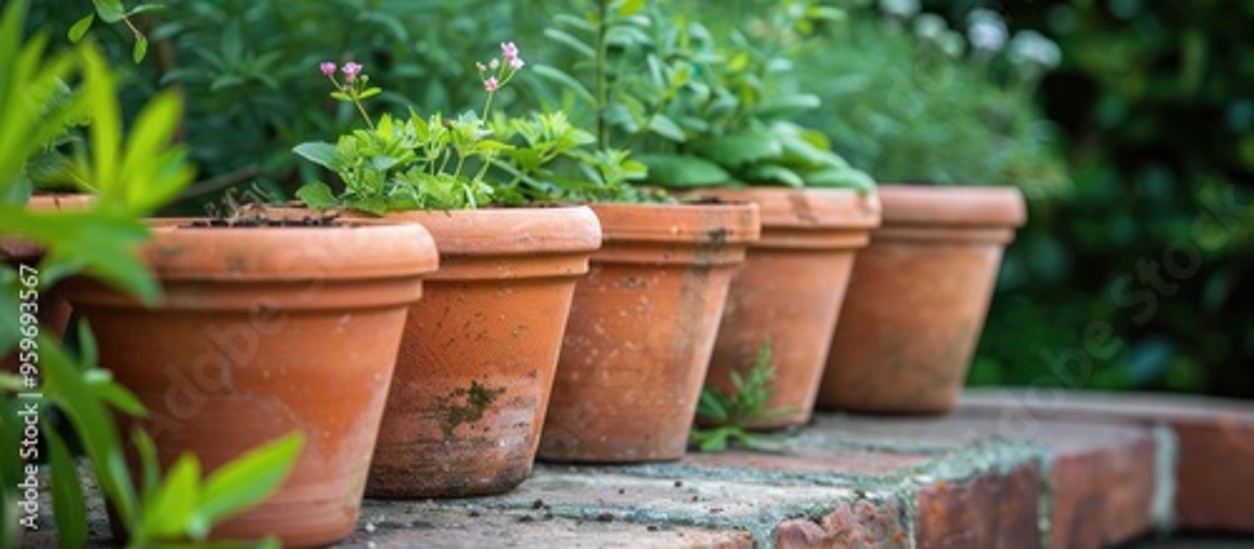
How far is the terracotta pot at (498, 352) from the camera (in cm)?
236.5
